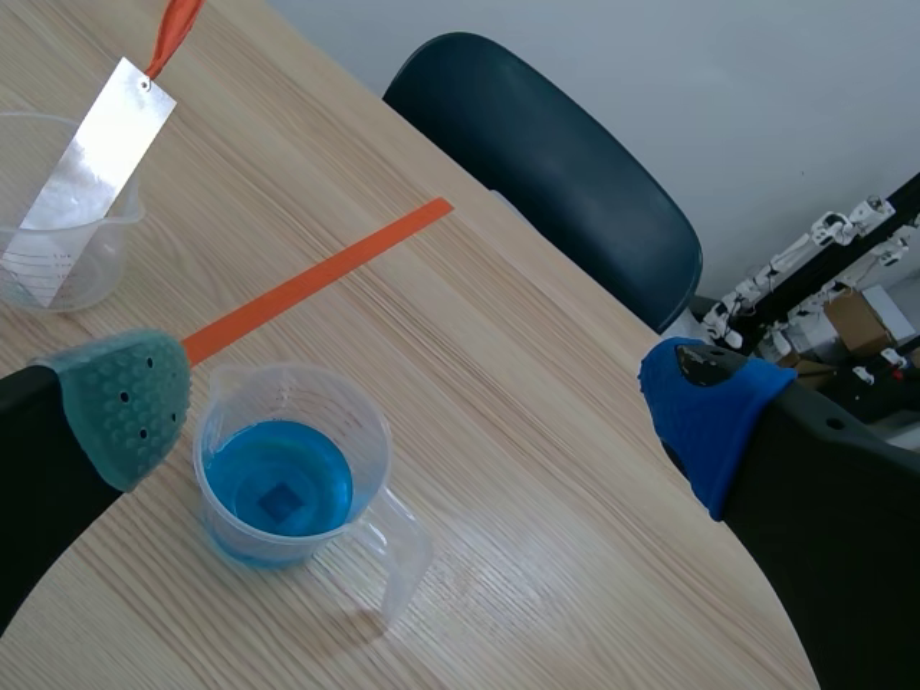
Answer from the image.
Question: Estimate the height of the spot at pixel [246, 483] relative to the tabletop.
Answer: About 0.016 m

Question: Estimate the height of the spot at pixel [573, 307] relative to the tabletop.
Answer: About 0.000 m

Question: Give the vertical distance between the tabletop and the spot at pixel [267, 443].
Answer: About 0.026 m

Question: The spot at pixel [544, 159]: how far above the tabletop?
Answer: About 0.030 m

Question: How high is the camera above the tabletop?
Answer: About 0.344 m

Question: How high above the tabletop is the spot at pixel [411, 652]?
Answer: About 0.000 m

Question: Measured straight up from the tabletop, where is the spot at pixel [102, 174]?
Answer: About 0.079 m

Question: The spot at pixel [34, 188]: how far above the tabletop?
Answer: About 0.040 m

